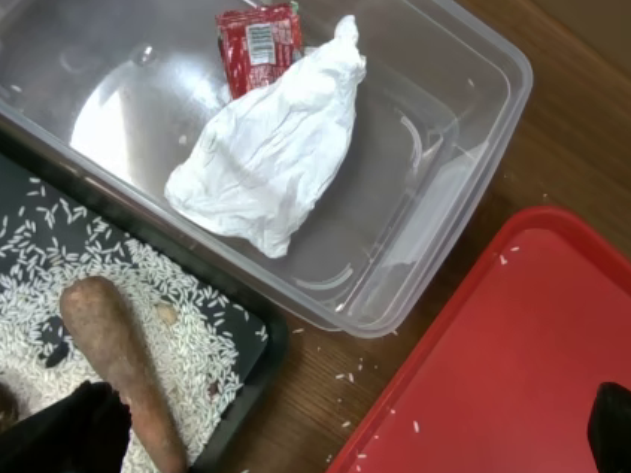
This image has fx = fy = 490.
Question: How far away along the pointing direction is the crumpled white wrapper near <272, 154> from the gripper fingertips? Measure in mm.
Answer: around 221 mm

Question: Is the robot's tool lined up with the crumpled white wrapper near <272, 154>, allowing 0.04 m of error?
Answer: no

